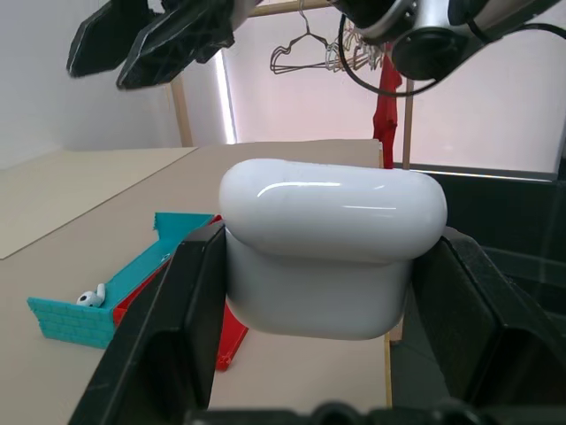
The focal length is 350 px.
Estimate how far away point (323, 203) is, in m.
0.07
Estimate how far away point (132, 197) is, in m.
0.51
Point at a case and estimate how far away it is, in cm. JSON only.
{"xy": [332, 248], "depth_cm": 7.6}
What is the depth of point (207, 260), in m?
0.08
